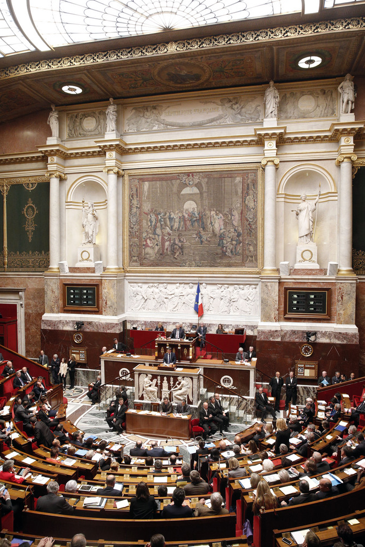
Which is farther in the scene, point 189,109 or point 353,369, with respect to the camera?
point 189,109

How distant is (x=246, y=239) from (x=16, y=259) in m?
12.5

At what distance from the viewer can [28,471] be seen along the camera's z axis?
24.8 ft

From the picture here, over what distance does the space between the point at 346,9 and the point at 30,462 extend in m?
17.3

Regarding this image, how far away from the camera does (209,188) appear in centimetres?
1812

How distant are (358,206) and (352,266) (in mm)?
2711

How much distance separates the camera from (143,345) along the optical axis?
1735 cm

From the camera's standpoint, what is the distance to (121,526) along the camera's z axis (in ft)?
18.2

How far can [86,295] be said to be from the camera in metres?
18.6

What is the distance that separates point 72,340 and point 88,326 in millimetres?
1110

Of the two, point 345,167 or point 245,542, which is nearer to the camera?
point 245,542

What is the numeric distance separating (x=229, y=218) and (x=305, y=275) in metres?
4.38

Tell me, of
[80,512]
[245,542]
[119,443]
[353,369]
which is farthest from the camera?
[353,369]

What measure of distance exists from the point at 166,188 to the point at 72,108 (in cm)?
673

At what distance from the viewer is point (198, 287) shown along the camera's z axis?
58.7 ft

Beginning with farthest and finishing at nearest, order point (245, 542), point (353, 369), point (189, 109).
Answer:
point (189, 109)
point (353, 369)
point (245, 542)

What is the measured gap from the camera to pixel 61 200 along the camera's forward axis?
1989cm

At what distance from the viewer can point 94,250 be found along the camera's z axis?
1928 centimetres

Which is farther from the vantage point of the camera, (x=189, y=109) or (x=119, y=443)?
(x=189, y=109)

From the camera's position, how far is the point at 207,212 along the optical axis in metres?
18.1

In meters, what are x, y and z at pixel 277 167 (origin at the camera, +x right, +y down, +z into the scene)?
(4.39, -4.93, 17.30)

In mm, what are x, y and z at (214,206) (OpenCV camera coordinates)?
(1576, -3229, 18067)

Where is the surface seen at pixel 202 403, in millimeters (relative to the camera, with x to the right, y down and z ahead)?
(734, 4831, 13749)
